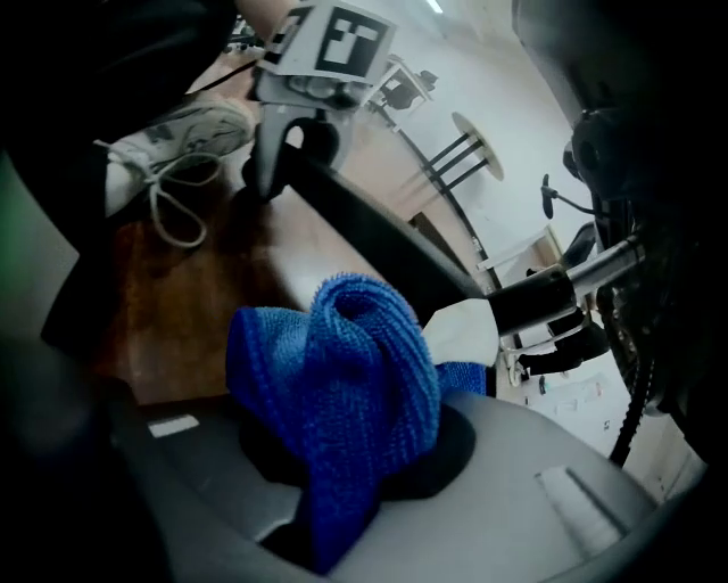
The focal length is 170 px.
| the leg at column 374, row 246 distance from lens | 16.0 centimeters |
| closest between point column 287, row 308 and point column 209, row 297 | point column 209, row 297 |
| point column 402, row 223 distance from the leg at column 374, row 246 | 3.4 centimeters |
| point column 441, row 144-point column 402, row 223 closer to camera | point column 402, row 223 |
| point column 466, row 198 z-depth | 204.1 centimeters |
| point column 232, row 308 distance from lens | 15.7 centimeters |
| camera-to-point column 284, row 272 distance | 21.5 centimeters |
